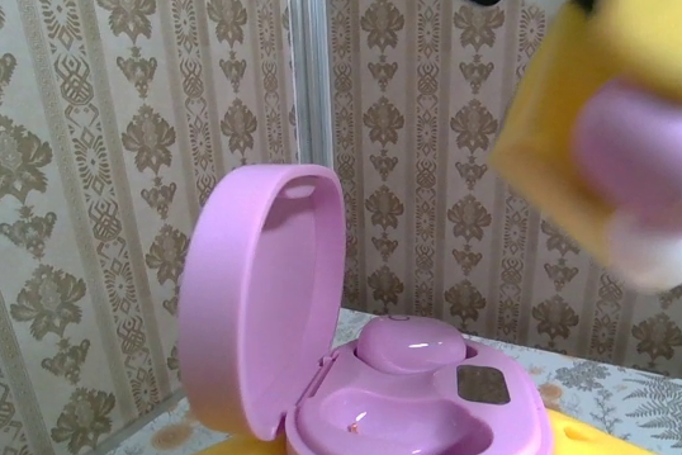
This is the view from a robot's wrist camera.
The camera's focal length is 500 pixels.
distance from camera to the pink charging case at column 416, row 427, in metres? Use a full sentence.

Relative to the camera, the pink charging case at column 416, row 427 sits at a depth of 0.075 m.

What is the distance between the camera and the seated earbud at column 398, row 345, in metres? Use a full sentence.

The distance from the camera to the seated earbud at column 398, row 345 is 0.090 m.

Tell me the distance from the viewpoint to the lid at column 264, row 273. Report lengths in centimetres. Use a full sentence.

The distance from the camera to the lid at column 264, row 273 is 8.0 cm.

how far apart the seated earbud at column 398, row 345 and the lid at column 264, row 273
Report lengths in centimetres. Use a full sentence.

The direct distance between the seated earbud at column 398, row 345 and the lid at column 264, row 273 works out to 2.7 cm.

